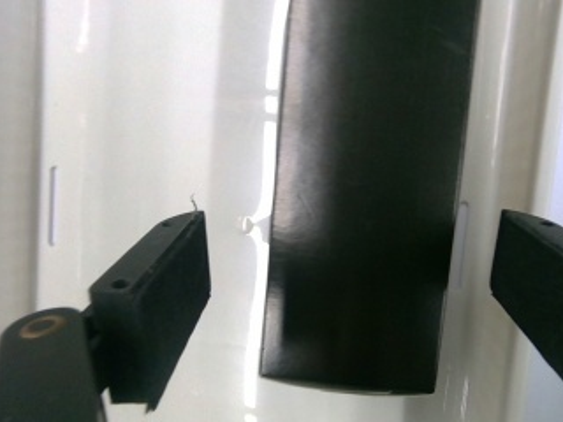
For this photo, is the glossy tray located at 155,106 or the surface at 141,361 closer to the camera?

the surface at 141,361

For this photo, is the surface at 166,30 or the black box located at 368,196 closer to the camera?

the black box located at 368,196

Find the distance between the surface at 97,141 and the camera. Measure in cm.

around 16.9 cm

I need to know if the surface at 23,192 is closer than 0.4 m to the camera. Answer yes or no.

yes

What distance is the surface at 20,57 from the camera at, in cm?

around 16.4 cm

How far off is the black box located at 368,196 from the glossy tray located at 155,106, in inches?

around 4.2 in

